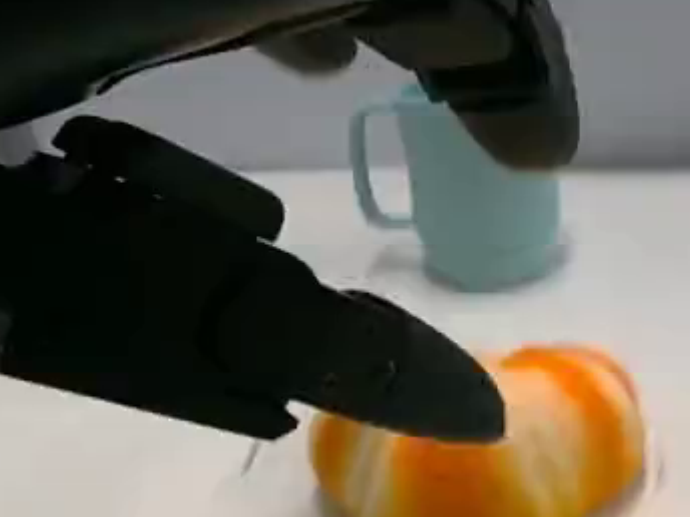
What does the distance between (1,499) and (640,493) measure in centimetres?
21.0

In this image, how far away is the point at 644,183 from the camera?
46.4 cm

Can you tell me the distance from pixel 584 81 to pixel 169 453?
0.339 m

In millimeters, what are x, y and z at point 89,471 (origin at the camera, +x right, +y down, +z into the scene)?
(-88, 74, 293)

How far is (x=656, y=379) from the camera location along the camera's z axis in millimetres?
283

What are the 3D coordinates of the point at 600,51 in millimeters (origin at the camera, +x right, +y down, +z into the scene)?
(160, -130, 473)

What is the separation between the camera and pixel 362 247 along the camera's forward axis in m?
0.436

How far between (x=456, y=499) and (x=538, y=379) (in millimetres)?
41

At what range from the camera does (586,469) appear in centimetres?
21.7

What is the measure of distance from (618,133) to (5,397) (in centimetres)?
37.5

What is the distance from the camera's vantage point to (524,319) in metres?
0.338

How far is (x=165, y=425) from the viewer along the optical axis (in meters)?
0.311

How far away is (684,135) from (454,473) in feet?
1.171

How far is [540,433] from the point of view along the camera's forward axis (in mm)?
214

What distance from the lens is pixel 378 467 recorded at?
0.221m

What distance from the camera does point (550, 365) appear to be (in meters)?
0.230

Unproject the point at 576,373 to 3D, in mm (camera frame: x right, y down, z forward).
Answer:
(67, 33, 227)

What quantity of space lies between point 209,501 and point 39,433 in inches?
3.61
